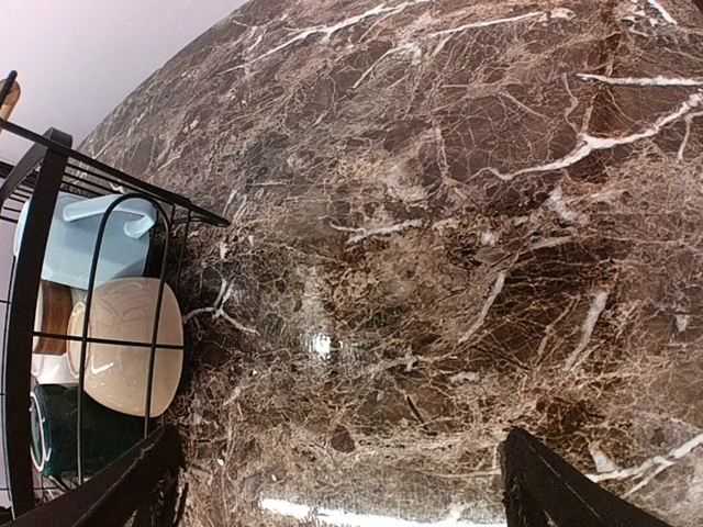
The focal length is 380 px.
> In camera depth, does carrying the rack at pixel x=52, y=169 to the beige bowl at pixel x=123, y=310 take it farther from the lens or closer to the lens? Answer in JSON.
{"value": "farther"}
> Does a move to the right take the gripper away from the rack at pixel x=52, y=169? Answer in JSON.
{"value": true}
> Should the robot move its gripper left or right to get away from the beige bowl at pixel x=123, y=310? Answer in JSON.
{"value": "right"}
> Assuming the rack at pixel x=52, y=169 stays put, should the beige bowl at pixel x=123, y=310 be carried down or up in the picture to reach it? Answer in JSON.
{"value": "up"}
